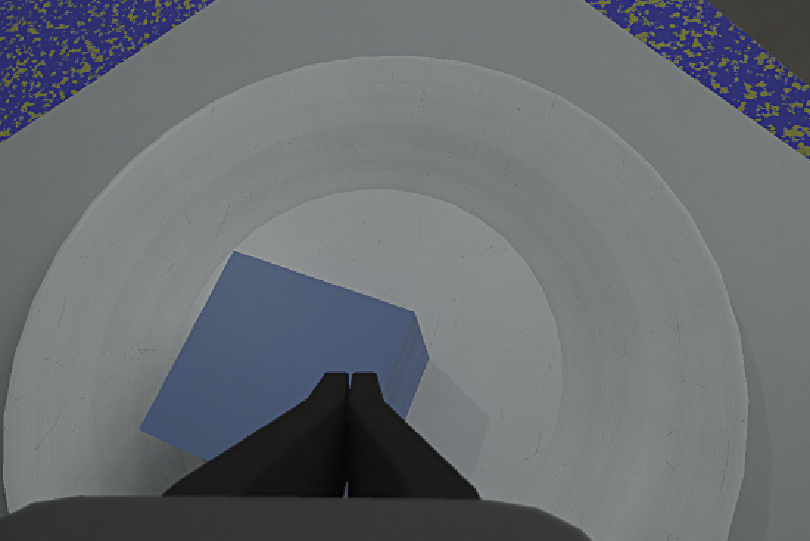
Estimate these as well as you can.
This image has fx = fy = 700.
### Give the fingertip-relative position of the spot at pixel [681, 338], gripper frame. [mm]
98 to the right, 8 up and 54 forward

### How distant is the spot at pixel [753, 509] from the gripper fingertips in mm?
130

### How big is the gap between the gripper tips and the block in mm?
41

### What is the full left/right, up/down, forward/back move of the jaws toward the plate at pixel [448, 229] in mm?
30 to the right, 38 up and 98 forward

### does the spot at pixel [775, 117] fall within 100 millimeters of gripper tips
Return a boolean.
false

